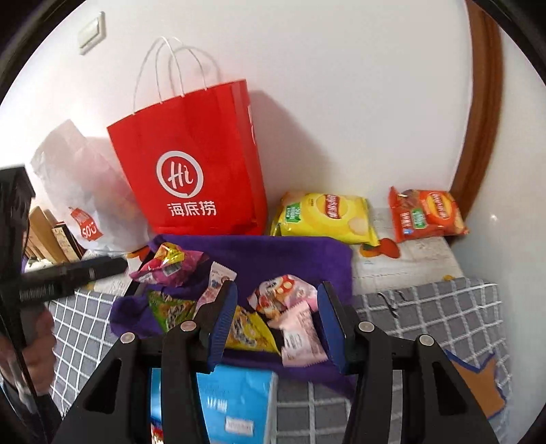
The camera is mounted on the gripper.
- Where along the depth axis is the purple cloth at pixel (290, 253), counting from the camera? Reply in plain English.
- The purple cloth at pixel (290, 253) has a depth from the camera of 0.337 m.
- Estimate the camera's range to the pale pink packet at pixel (302, 337). Reply in plain English.
- The distance between the lens and the pale pink packet at pixel (302, 337) is 0.216 m.
- By how much does the camera's distance to the red paper bag at pixel (191, 171) exceed its distance to the panda packet at pixel (280, 290)? Reply in plain English.
- The front-to-back separation from the panda packet at pixel (280, 290) back to the red paper bag at pixel (191, 171) is 0.057 m.
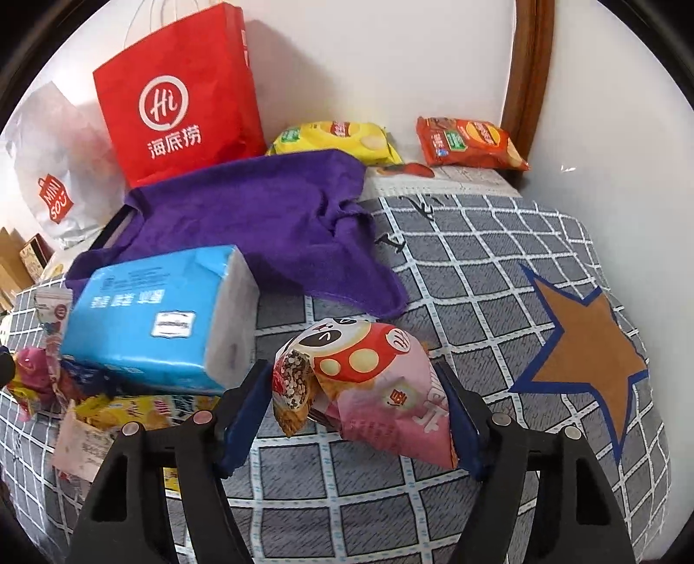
- Where along the depth axis is the red chip bag at pixel (469, 141), counting from the camera? Reply in plain English.
- The red chip bag at pixel (469, 141) has a depth from the camera of 0.349 m.
- Estimate the camera's range to the pink mushroom snack bag at pixel (373, 382). Reply in plain English.
- The distance between the lens and the pink mushroom snack bag at pixel (373, 382) is 0.090 m.
- By how much does the camera's distance to the yellow chip bag at pixel (338, 137) exceed its distance to pixel (336, 477)? Reply in plain English.
- The front-to-back separation from pixel (336, 477) back to the yellow chip bag at pixel (338, 137) is 0.214 m.
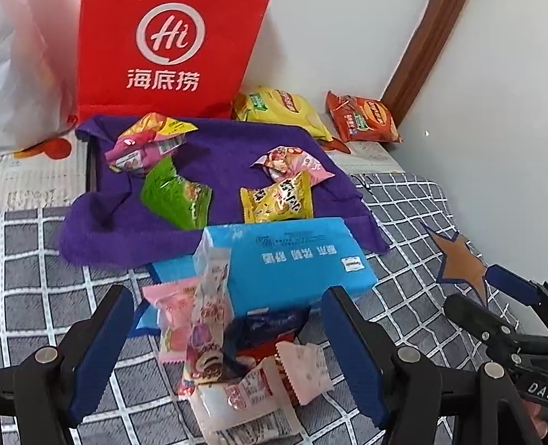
- Where along the depth axis is the blue tissue pack at pixel (285, 262), counting from the camera? Reply in plain English.
- The blue tissue pack at pixel (285, 262) has a depth from the camera of 0.273 m.
- Estimate the camera's range to pixel (193, 235). Reply in plain English.
- The distance between the lens and pixel (193, 235) is 0.288 m.
- By how much does the camera's distance to pixel (453, 134) exceed its distance to pixel (340, 303)? Reply in plain English.
- The front-to-back separation from pixel (340, 303) back to pixel (453, 134) is 0.535 m.
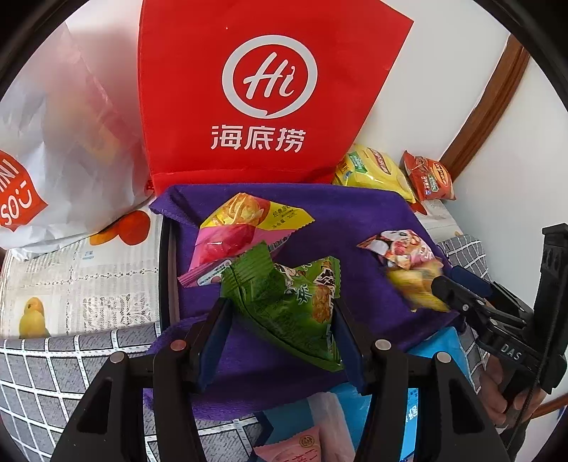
- Where along the depth axis is the plush purple cloth at pixel (355, 213), counting from the camera? Reply in plain English.
- The plush purple cloth at pixel (355, 213) has a depth from the camera of 0.287 m.
- Estimate the camera's range to the crinkly green packet at pixel (295, 302). Reply in plain English.
- The distance between the lens and the crinkly green packet at pixel (295, 302) is 0.099 m.
- By how much does the camera's distance to pixel (295, 144) exceed its distance to pixel (221, 258)? Reply in plain English.
- The front-to-back separation from pixel (221, 258) back to pixel (295, 144) is 0.066 m.
